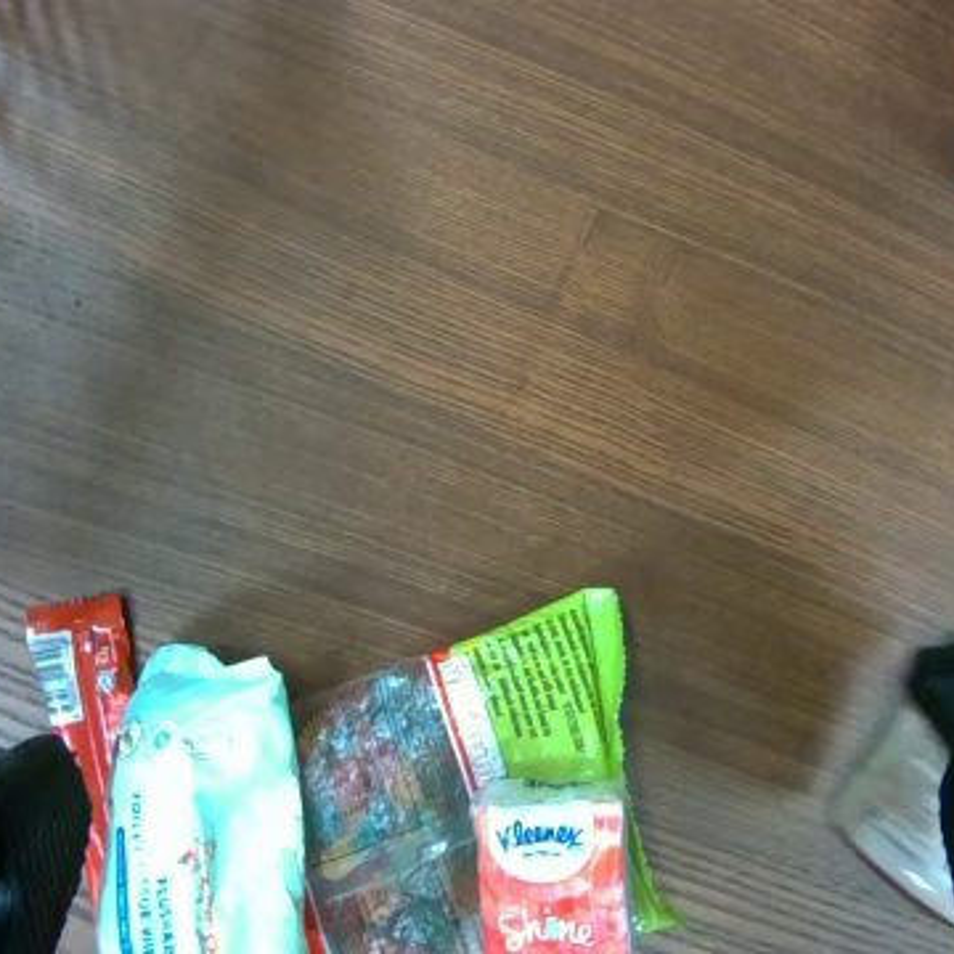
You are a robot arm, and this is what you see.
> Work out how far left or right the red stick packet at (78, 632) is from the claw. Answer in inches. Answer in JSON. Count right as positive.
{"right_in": -6.3}
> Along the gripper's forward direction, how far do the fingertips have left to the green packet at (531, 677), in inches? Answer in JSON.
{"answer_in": 7.1}
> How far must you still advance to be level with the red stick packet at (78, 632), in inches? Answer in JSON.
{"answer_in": 7.2}
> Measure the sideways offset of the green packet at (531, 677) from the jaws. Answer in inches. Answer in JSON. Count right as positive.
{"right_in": 0.2}
